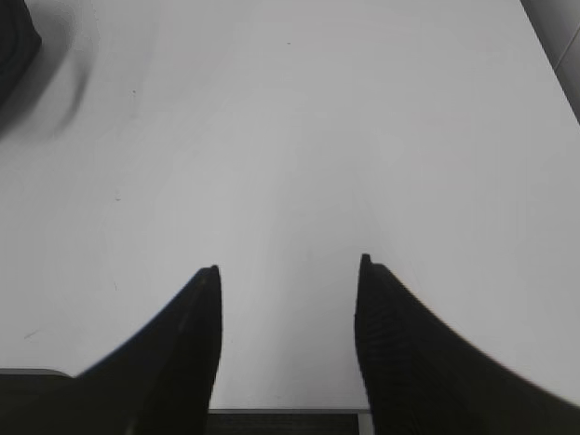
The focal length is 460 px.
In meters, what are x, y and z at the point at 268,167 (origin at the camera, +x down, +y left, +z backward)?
(-0.046, 0.020, -0.416)

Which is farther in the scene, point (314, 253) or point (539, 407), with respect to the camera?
point (314, 253)

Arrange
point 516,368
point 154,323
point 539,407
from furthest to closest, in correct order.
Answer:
1. point 516,368
2. point 154,323
3. point 539,407

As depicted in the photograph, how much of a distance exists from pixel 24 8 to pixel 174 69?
0.150 m

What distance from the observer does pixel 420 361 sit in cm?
7.7

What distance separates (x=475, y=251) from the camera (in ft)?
1.212

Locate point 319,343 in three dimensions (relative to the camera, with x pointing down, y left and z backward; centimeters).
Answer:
(9.0, -2.1, -33.2)

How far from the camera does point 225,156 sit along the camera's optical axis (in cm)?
42.3

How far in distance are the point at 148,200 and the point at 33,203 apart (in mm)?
97

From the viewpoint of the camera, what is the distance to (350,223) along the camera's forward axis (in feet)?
1.260

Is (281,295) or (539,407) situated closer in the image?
(539,407)

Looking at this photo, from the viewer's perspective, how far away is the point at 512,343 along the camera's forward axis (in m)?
0.331

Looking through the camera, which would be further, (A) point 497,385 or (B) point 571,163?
(B) point 571,163

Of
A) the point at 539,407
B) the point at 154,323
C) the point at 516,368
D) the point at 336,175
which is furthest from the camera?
the point at 336,175

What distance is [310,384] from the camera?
1.041 feet

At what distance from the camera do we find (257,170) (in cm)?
41.4

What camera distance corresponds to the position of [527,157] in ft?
1.372

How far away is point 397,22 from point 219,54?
210 mm

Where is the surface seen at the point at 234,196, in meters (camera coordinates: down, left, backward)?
(-0.019, 0.049, -0.399)

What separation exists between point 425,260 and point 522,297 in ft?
0.243

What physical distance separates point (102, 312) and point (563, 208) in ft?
1.253

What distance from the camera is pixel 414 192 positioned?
400 mm

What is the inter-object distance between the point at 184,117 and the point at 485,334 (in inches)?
12.85
